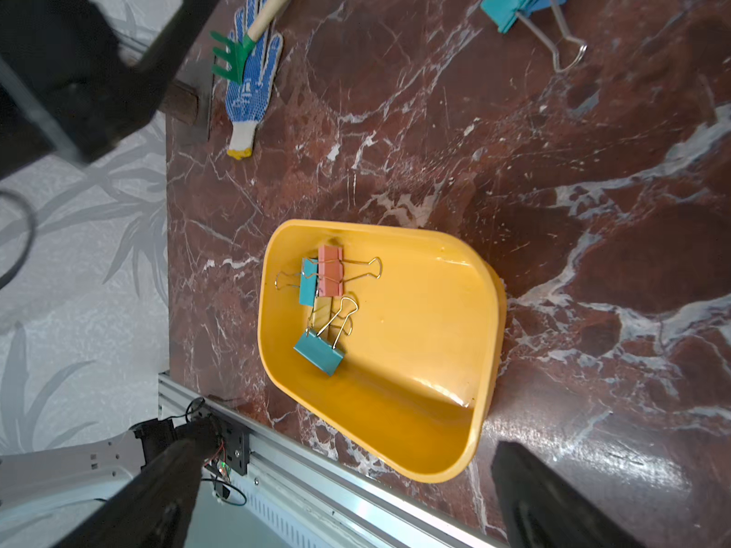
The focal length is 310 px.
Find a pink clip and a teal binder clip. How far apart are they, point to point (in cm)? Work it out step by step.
Pink clip: pixel (328, 253), depth ≈ 33.4 cm
Teal binder clip: pixel (322, 354), depth ≈ 33.7 cm
Offset in the image plane ≈ 10.2 cm
Depth offset = 33.7 − 33.4 = 0.3 cm
Straight-line distance = √(offset in the image plane² + depth offset²) = √(10.2² + 0.3²) = 10.2 cm
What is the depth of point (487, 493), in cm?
24.7
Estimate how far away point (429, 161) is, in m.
0.280
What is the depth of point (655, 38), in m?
0.183
